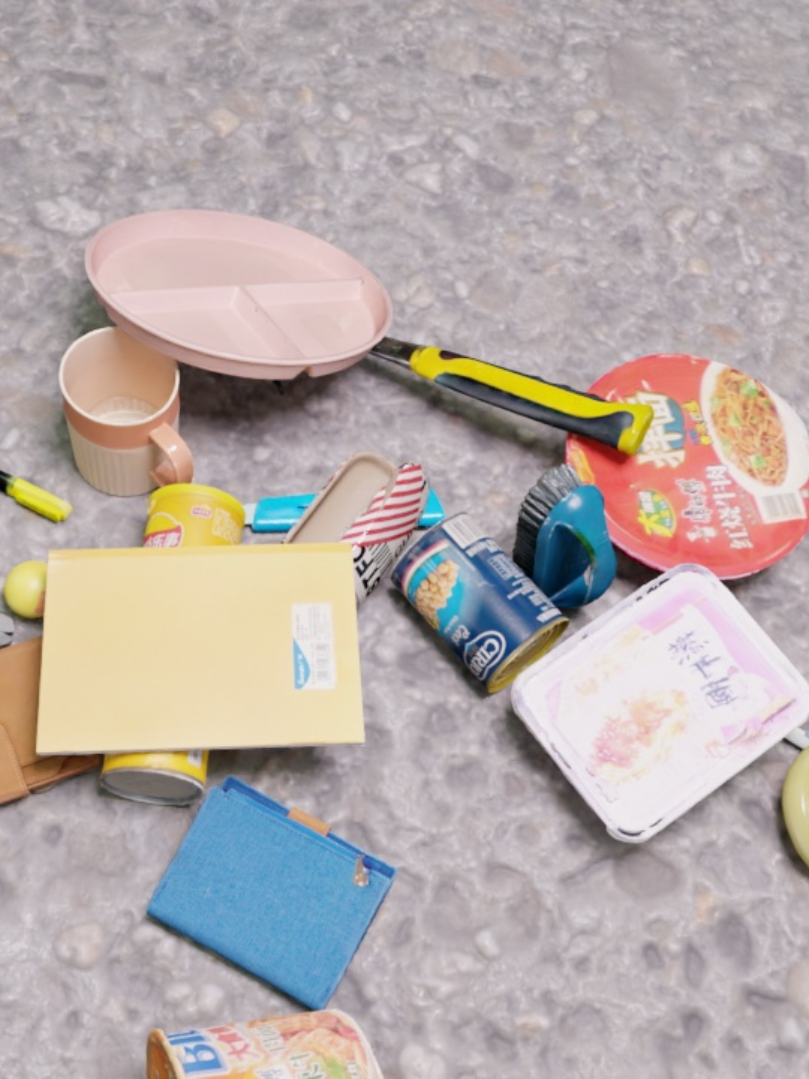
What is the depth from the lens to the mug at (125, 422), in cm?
99.5
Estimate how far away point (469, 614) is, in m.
0.936
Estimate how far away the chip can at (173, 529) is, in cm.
94.1
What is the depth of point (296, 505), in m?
1.021
